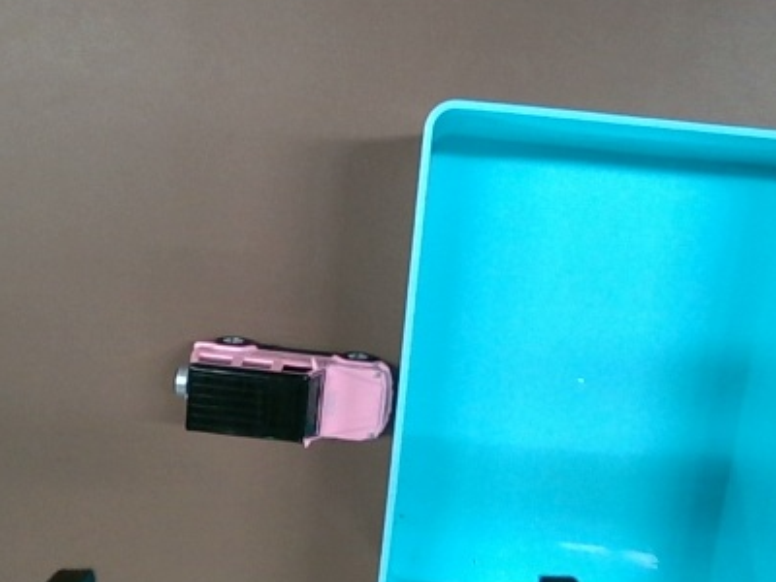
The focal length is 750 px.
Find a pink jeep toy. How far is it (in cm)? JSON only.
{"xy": [245, 388], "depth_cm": 45.3}
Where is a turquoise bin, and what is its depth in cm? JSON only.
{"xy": [646, 297], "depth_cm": 48.0}
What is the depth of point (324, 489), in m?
0.508
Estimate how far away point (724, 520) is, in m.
0.500
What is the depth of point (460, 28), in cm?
45.3
